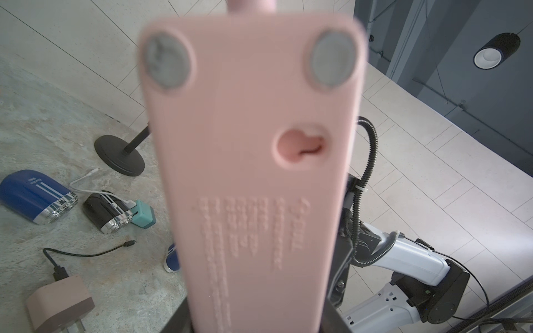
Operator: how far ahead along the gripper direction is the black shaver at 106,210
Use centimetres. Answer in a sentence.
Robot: The axial distance from the jaws to the black shaver at 106,210 is 19.3 centimetres.
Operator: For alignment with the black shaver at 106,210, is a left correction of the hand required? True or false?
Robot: true
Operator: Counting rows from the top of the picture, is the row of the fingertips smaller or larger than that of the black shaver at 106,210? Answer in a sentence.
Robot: The row number is larger for the fingertips.
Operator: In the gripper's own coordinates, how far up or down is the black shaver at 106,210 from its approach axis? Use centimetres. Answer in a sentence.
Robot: The TCP, moving up or down in the tool frame to center on the black shaver at 106,210, needs to go 10.3 centimetres down.
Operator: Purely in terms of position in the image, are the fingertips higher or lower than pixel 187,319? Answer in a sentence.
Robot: In the image, the fingertips appear higher than pixel 187,319.
